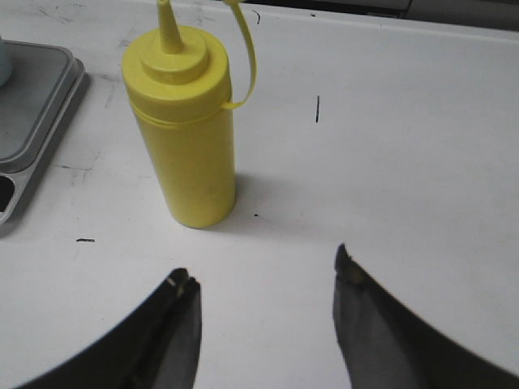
Left of the end effector or right of it, where's the yellow bottle?
Left

What's the image-vertical offset of the yellow bottle from the gripper's line in the wrist camera?
Up: 0.5 in

